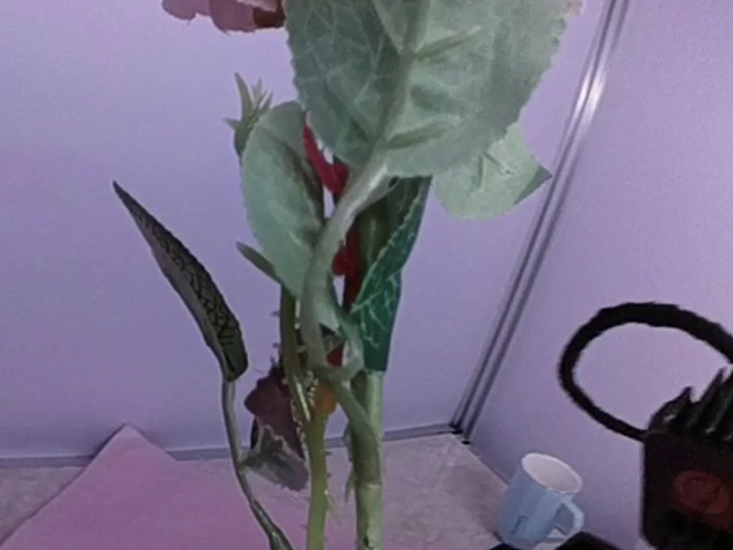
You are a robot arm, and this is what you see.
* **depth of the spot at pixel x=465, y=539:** 659 millimetres
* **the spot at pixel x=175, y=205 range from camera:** 569 millimetres
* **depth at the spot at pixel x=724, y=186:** 672 millimetres
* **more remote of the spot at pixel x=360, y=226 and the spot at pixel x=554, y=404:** The spot at pixel x=554, y=404
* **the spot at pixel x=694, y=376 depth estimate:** 686 millimetres
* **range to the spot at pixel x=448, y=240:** 805 millimetres
